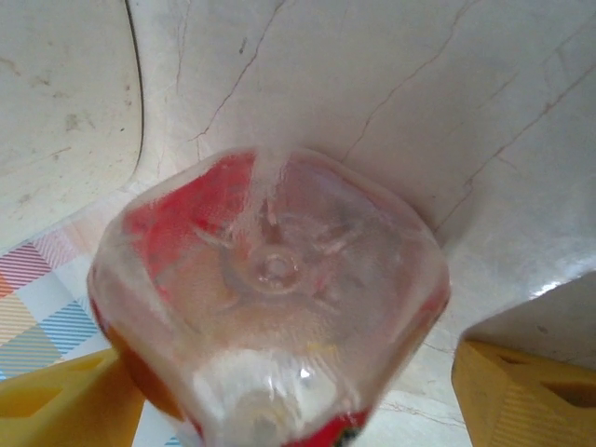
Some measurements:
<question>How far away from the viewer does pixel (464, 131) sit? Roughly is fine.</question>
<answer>6 cm</answer>
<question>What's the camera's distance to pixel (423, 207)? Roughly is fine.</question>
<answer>8 cm</answer>
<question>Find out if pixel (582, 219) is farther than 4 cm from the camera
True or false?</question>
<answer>true</answer>
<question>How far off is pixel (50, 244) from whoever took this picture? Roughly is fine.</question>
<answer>55 cm</answer>
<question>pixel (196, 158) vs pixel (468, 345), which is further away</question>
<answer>pixel (196, 158)</answer>
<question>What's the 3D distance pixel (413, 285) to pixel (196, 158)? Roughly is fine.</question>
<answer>9 cm</answer>
